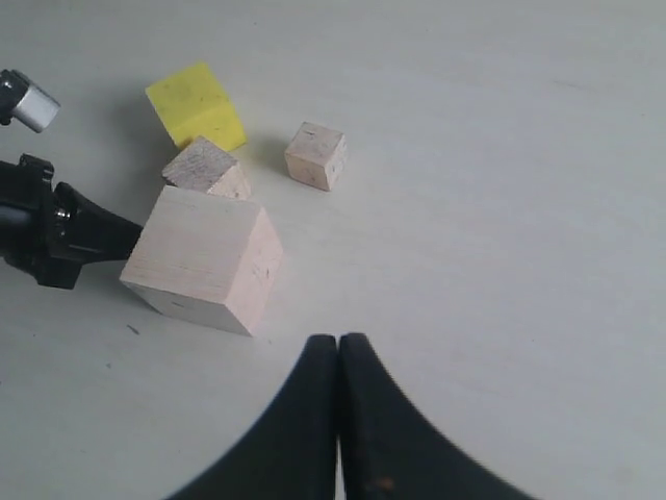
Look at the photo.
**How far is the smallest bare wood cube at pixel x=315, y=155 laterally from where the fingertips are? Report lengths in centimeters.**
Roughly 1.1 cm left.

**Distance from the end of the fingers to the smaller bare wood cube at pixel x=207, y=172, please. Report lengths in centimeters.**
Distance is 32.6 cm.

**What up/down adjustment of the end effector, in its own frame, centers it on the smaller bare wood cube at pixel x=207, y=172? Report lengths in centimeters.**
You'd move 2.8 cm down.

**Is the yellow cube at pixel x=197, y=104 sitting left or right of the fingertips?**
My answer: left.

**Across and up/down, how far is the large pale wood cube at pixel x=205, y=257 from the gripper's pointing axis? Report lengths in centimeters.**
Move the gripper 8.6 cm left and 6.8 cm down.

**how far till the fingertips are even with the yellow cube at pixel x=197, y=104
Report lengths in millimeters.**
Around 364 mm forward.

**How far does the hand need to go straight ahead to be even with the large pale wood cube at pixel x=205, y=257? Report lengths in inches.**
Something like 8.9 in.

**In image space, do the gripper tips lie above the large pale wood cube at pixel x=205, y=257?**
No.

